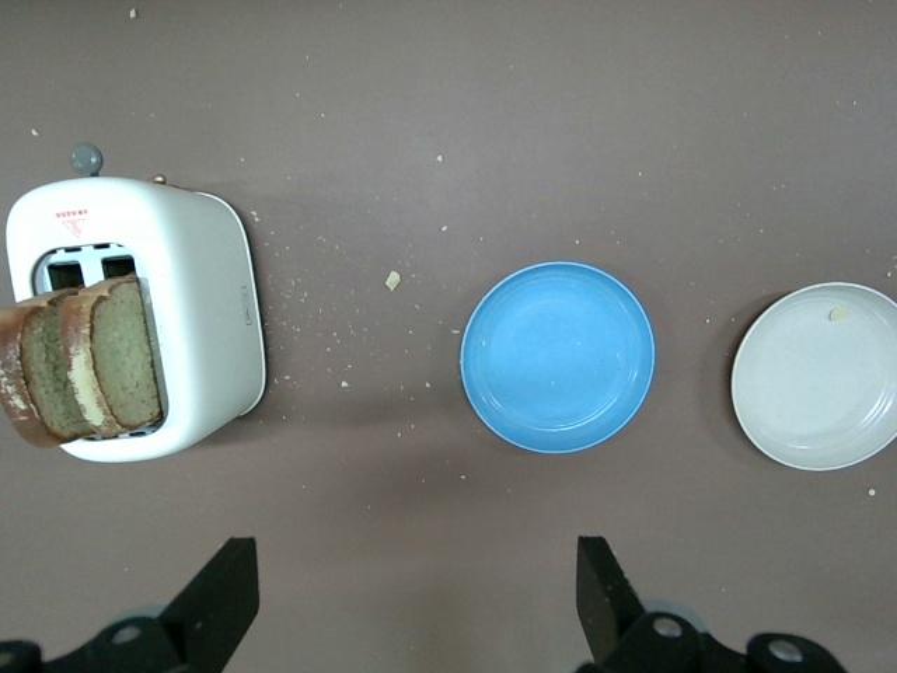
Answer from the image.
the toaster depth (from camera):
402 millimetres.
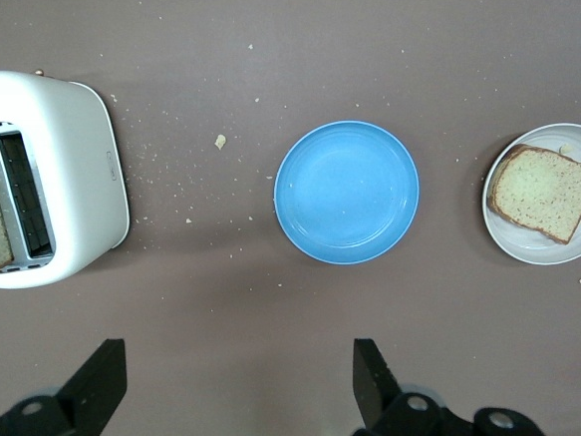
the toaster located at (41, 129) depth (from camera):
376 millimetres.
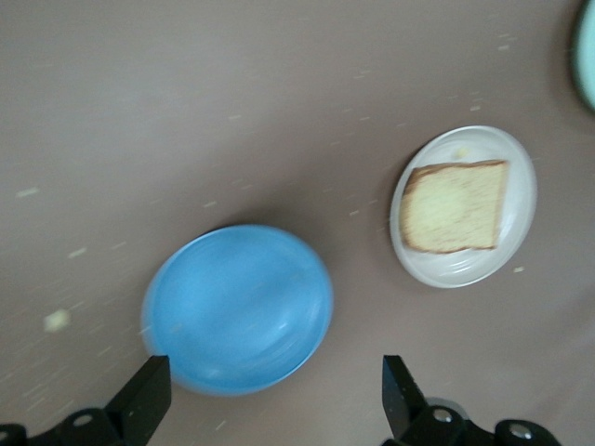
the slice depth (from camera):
432 millimetres.
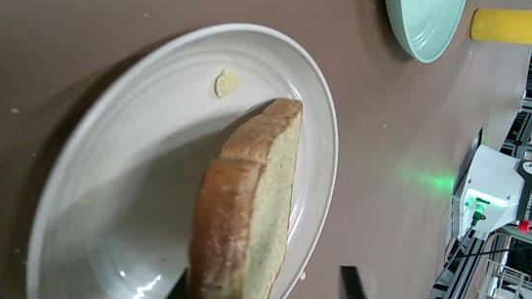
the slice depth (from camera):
120 millimetres.
